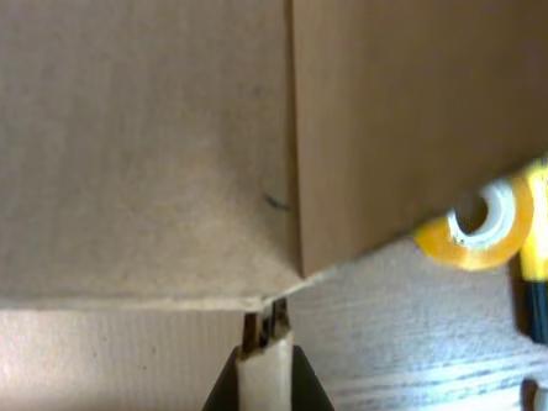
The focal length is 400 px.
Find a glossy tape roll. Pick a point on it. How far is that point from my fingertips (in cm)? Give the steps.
Where the fingertips would meet: at (273, 365), depth ≈ 9.5 cm
Glossy tape roll: at (477, 251), depth ≈ 18.9 cm
Forward = object depth − fingertip depth = 18.9 − 9.5 = 9.4 cm
Right of the fingertips ≈ 9.6 cm
Down from the fingertips ≈ -2.0 cm
Distance = √(forward² + right² + down²) = √(9.4² + 9.6² + (-2.0)²) = 13.6 cm
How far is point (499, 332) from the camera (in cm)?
20.7
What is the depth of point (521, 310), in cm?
20.9
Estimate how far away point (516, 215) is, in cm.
19.1
